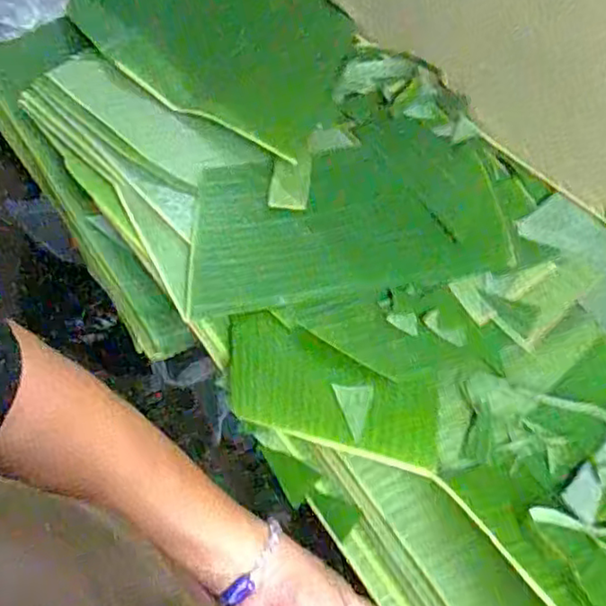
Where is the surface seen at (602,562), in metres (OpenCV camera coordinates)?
(0.225, 0.195, 0.476)

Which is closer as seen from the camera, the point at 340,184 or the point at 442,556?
the point at 442,556

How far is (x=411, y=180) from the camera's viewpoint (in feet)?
2.08

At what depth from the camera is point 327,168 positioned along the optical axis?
615mm

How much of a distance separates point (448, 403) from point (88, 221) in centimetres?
37.4

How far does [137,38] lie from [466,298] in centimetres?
54.5

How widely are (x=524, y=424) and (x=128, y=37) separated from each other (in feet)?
2.19

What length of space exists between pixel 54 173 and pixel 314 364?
32.1cm

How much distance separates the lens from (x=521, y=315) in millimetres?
589

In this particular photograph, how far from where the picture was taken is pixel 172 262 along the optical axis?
0.56 metres

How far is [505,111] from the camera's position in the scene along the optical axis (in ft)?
2.19

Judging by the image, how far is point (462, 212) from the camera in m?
0.63

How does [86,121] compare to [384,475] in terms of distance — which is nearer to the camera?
[384,475]

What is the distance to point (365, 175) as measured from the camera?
0.62 metres

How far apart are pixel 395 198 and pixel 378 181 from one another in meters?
0.02

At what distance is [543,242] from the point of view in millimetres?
624

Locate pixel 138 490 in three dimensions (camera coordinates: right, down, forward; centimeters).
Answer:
(-10.0, 11.5, 38.8)

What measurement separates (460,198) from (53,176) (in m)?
0.40

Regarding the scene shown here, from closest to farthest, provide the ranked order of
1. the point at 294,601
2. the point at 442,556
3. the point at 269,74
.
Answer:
the point at 294,601 < the point at 442,556 < the point at 269,74

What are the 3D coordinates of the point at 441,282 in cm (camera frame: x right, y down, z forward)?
(12.8, -1.9, 59.0)

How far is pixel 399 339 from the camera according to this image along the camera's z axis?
557 mm

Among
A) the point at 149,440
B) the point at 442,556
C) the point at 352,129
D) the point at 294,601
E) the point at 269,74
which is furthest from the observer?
the point at 269,74

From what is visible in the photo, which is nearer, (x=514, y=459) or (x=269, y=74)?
(x=514, y=459)
